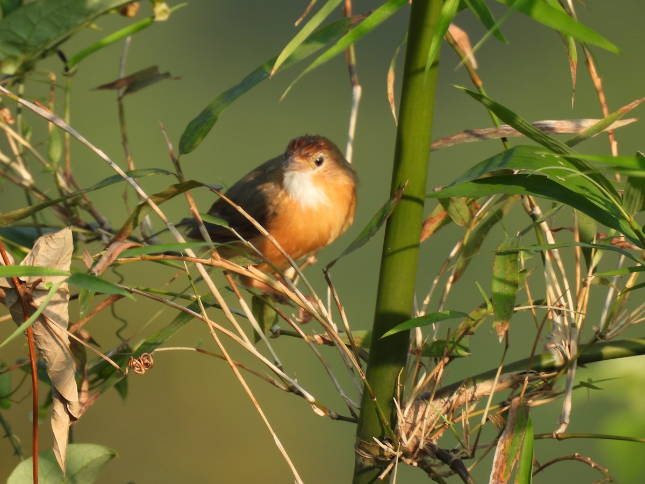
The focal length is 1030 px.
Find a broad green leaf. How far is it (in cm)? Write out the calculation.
Position in the image: (254, 80)
Opposite edges: (179, 139), (345, 18)
Size in the image = √((345 − 179)² + (139 − 18)²) = 205 px
True size ≈ 7.9 cm
Distance = focal length × true size ÷ size in the image = 1030 × 7.9 ÷ 205 = 39.7 cm
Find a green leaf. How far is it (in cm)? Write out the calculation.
Position in the image: (538, 190)
Opposite edges: (428, 194), (637, 236)
Size in the image = √((637 − 428)² + (236 − 194)²) = 213 px
True size ≈ 7.4 cm
Distance = focal length × true size ÷ size in the image = 1030 × 7.4 ÷ 213 = 35.8 cm
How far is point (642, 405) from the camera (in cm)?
39.6
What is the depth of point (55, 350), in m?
0.37
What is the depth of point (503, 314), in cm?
37.0
